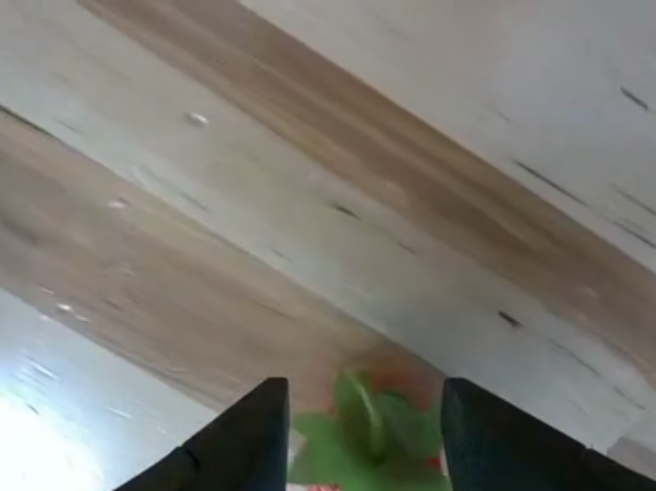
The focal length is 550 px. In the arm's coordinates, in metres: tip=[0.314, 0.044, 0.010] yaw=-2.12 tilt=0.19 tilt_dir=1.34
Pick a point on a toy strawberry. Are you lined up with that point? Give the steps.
Toy strawberry: pixel (362, 468)
Spot straight below the gripper: (386, 354)
Offset right in the image: about -0.003 m
Offset up in the image: about -0.022 m
Image right, in the arm's axes = (cos(yaw), sin(yaw)) = (cos(-2.12), sin(-2.12)) = (-0.522, -0.853)
Image up, in the arm's axes = (-sin(yaw), cos(yaw)) = (0.853, -0.522)
Move = offset right * image right + offset up * image up = -0.003 * (-0.522, -0.853) + (-0.022) * (0.853, -0.522) = (-0.017, 0.014) m
New position = tip + move = (0.314, 0.044) + (-0.017, 0.014) = (0.297, 0.058) m
Length of the move = sqrt((-0.017)^2 + 0.014^2) = 0.022 m
Lined up (within 0.02 m)? 0.022 >= 0.02, so no
